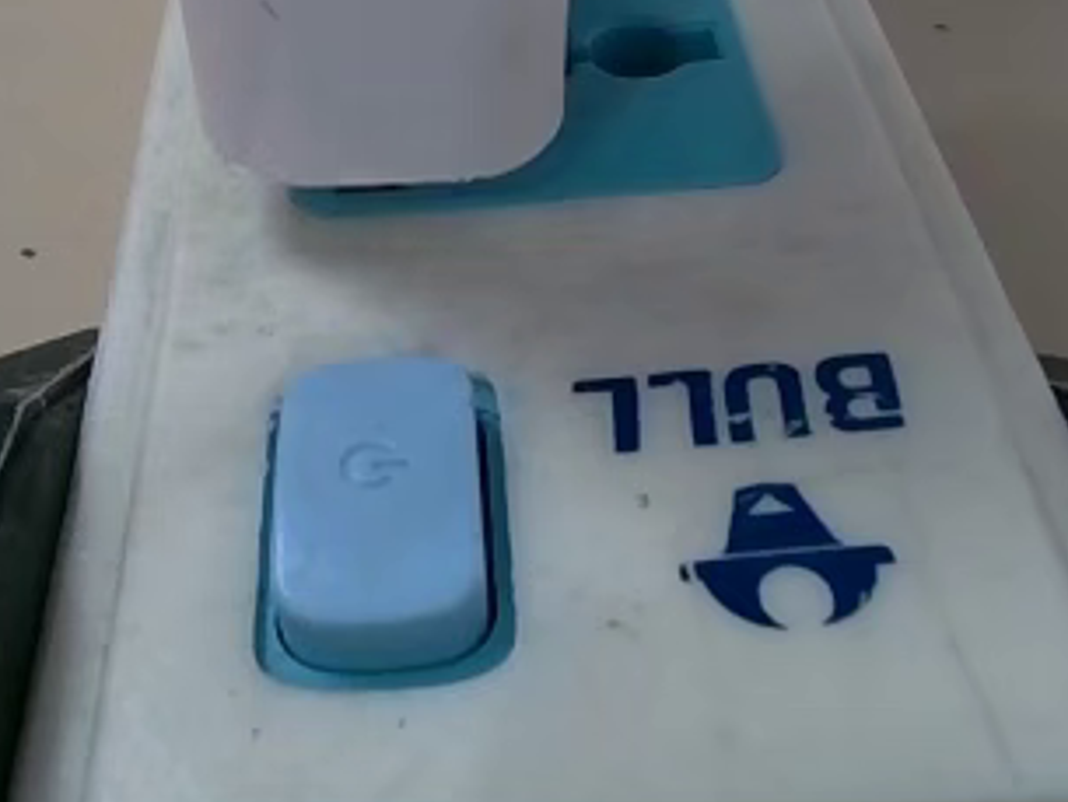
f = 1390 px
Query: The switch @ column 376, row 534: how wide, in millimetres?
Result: Approximately 10 millimetres.
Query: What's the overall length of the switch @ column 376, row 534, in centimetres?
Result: My estimate is 1.6 centimetres.
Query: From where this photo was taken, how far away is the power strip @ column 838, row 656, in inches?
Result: Maybe 2.5 inches.
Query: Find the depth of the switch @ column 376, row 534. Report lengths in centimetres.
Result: About 6.6 centimetres from the camera.
